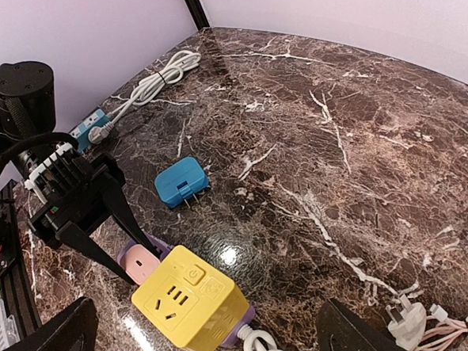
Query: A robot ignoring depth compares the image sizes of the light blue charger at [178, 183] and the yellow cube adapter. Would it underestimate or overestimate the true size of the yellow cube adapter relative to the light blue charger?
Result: Overestimate.
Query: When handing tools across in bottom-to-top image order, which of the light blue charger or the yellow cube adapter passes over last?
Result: The light blue charger.
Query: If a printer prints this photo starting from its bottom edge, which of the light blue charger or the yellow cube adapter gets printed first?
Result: The yellow cube adapter.
